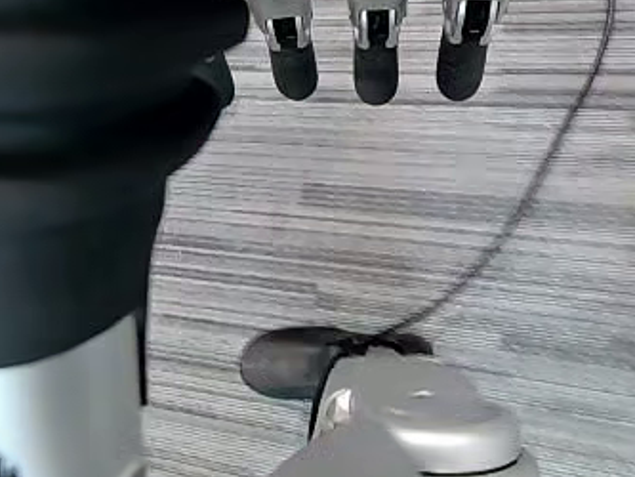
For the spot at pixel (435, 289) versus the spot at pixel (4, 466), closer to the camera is the spot at pixel (4, 466).
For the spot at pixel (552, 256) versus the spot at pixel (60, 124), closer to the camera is the spot at pixel (60, 124).
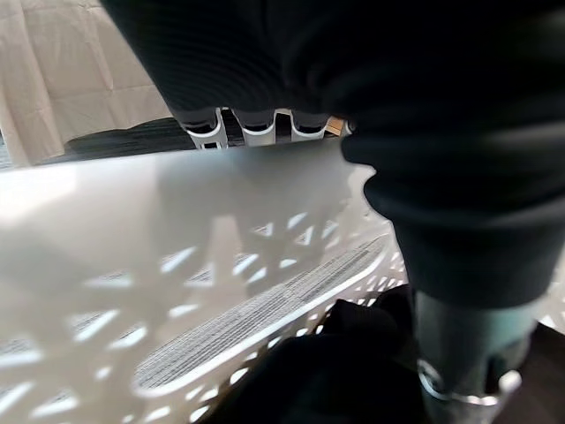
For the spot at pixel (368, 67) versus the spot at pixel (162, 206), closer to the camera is the spot at pixel (368, 67).
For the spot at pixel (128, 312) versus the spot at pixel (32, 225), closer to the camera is the spot at pixel (32, 225).
